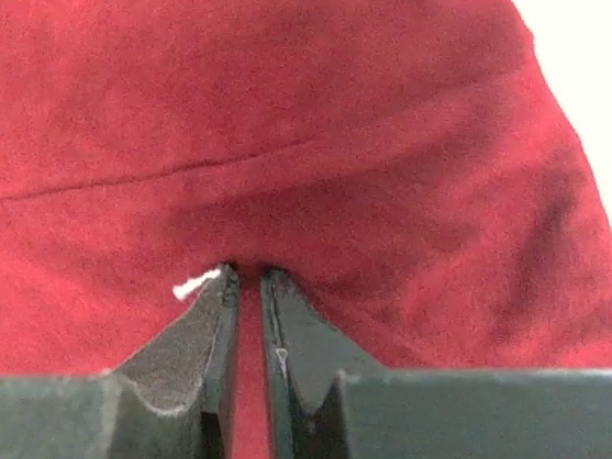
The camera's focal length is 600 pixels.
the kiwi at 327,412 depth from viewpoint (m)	not in this picture
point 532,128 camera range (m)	0.119
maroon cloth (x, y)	141,41
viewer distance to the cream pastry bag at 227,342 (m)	cream pastry bag not found
